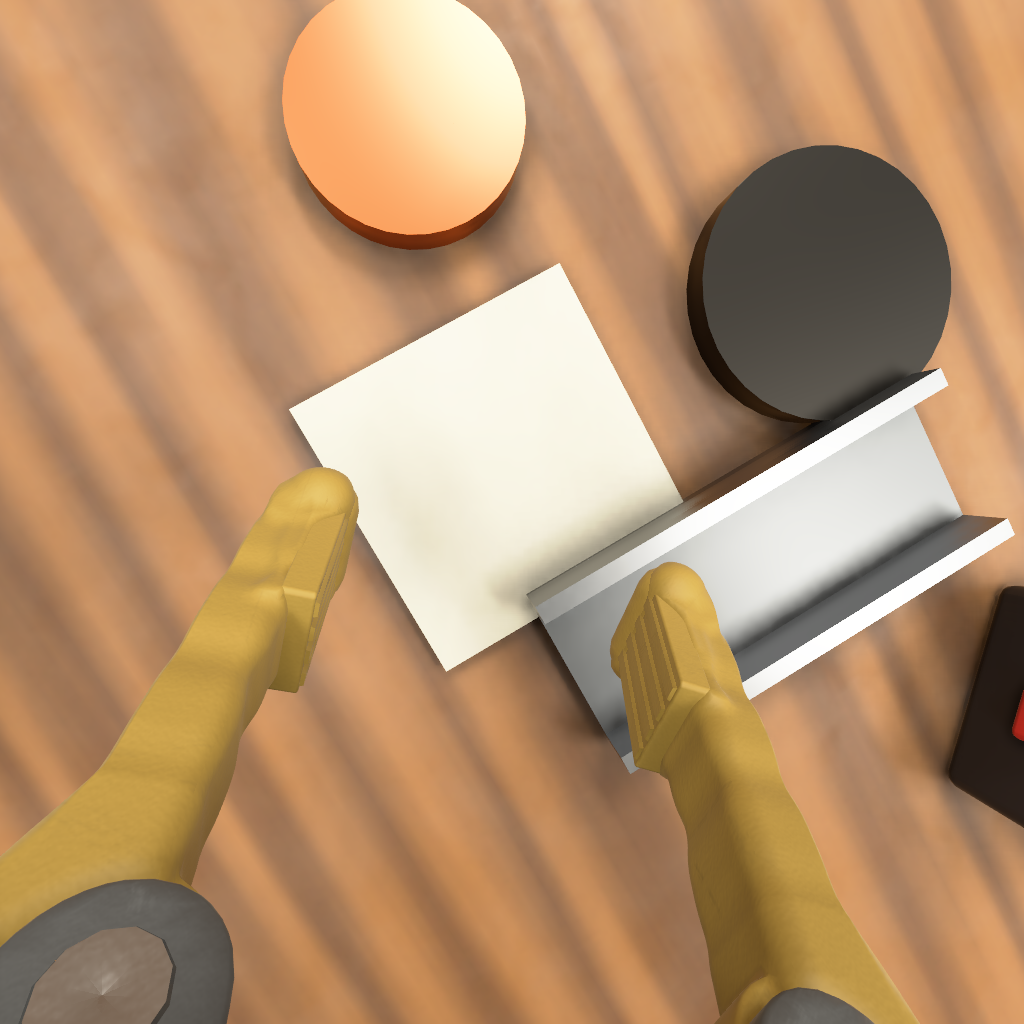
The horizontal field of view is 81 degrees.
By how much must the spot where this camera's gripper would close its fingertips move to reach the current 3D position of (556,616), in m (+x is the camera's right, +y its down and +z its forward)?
(0.020, 0.021, 0.068)

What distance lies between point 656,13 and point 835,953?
0.28m

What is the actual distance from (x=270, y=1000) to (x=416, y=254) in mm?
286

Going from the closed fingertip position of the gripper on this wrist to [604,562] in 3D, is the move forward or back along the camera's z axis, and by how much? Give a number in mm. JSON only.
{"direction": "forward", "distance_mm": 73}

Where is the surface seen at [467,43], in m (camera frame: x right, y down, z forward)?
(-0.015, -0.157, 0.199)

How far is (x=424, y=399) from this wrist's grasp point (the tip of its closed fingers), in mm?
99

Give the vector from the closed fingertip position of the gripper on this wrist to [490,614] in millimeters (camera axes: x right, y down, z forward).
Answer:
(-4, 24, 86)

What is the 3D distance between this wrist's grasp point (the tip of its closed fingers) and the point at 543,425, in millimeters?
97

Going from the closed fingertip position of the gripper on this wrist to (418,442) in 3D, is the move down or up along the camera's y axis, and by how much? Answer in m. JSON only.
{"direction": "up", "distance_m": 0.039}

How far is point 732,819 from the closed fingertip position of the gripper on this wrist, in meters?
0.07

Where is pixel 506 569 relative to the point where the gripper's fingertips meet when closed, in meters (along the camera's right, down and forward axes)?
(0.002, 0.007, 0.086)

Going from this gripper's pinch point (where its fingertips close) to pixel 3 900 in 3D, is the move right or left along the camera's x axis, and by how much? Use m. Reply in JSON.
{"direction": "left", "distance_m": 0.037}

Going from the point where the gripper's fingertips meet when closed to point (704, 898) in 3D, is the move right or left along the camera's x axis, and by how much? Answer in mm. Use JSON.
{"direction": "right", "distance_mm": 32}

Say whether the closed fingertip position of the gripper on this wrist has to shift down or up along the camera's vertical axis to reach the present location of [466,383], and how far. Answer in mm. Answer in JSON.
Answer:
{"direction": "up", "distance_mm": 61}

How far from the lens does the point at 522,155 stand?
21.7cm

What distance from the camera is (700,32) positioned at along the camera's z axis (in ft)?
0.73

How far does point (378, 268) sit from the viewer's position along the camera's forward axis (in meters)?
0.21

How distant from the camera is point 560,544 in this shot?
22.3 centimetres

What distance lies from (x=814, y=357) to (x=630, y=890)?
0.732ft

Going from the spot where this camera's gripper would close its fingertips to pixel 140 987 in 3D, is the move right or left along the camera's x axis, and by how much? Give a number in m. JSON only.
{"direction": "left", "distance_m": 0.023}
